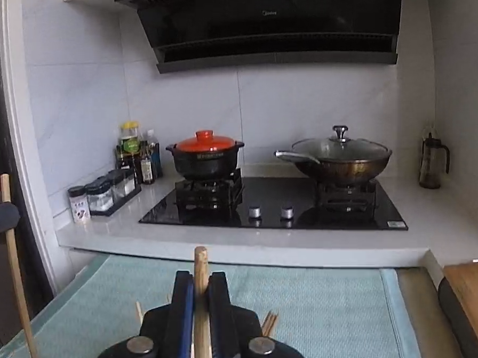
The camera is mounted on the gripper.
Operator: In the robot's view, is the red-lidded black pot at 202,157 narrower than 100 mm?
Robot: No.
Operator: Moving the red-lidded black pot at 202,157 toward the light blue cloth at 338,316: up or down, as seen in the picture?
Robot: down
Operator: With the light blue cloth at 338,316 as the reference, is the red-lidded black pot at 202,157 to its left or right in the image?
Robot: left
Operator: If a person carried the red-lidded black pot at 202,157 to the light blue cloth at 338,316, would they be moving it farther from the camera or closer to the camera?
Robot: closer
